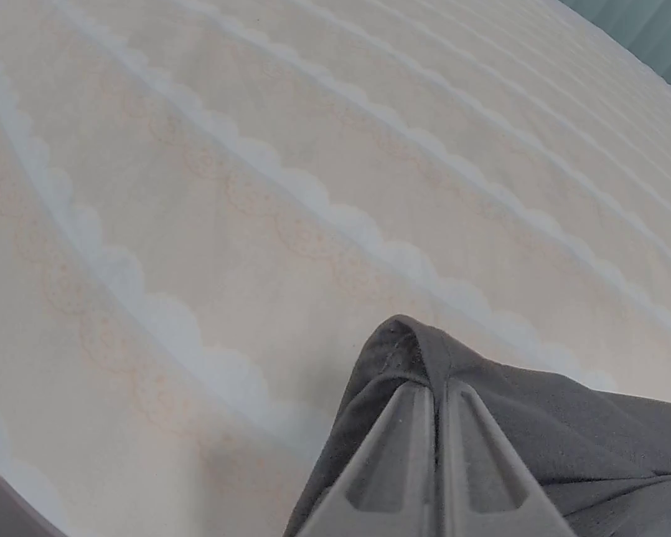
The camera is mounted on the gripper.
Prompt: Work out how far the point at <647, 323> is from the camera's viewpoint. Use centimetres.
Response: The point at <647, 323> sits about 14.2 cm away.

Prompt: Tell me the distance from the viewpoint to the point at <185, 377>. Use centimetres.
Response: The camera is 10.8 cm from the point at <185, 377>.

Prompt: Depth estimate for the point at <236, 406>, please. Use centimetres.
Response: Estimated at 10.6 cm.

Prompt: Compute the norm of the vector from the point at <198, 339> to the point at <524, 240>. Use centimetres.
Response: Best guess: 16.0 cm.

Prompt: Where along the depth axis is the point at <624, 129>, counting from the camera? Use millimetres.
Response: Approximately 262 mm.

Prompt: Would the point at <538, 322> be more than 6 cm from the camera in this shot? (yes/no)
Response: yes

